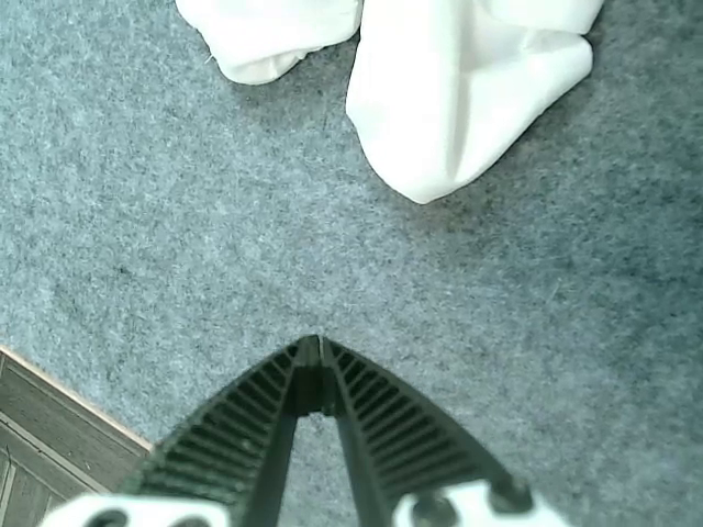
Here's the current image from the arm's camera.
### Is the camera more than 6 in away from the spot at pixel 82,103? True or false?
True.

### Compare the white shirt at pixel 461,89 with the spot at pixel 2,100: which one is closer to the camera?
I'd say the white shirt at pixel 461,89.

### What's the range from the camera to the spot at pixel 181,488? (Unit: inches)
3.2 in or so.

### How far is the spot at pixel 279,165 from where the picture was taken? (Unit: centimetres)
21.4 cm from the camera.

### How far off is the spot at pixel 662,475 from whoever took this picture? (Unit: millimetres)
Somewhere near 173 mm.

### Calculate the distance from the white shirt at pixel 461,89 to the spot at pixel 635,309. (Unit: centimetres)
Looks like 9.6 cm.

